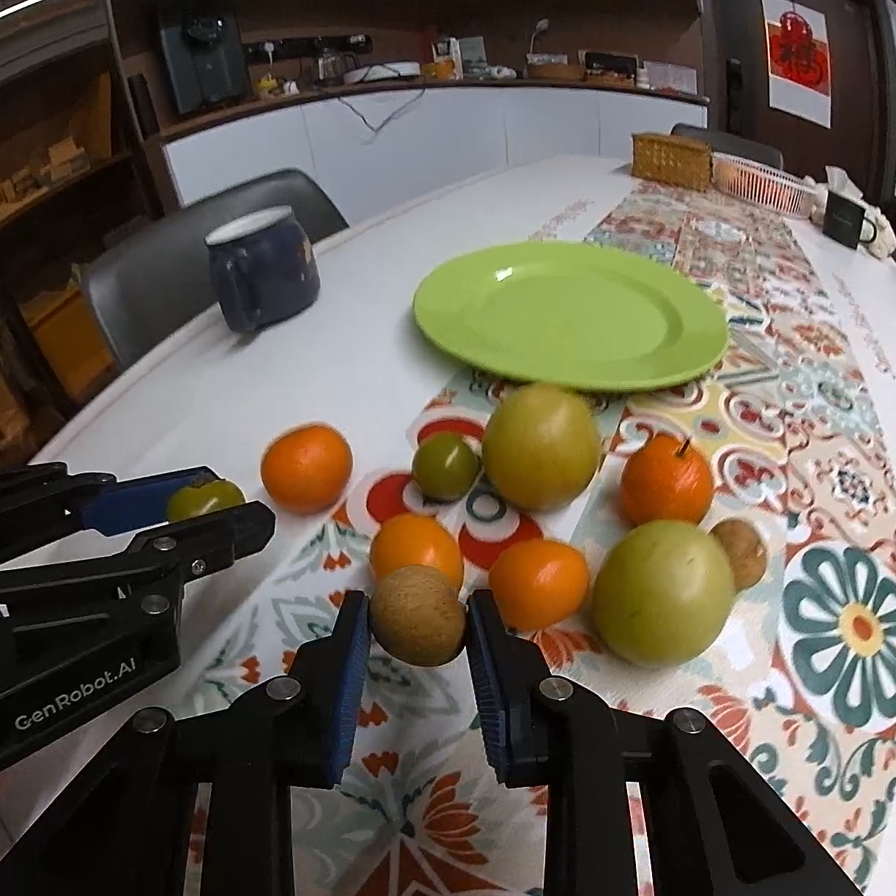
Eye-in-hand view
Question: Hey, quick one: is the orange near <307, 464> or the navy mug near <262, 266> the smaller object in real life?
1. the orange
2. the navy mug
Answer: 1

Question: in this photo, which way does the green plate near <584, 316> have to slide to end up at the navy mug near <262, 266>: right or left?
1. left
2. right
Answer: 1

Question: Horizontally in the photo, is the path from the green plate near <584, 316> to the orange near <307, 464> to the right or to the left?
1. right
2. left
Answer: 2

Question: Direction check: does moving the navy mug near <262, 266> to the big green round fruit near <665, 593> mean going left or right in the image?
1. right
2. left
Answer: 1

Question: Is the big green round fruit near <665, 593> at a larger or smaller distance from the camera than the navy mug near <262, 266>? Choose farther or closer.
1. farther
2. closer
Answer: 2

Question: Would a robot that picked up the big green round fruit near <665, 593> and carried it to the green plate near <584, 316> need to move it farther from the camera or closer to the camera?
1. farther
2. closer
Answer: 1

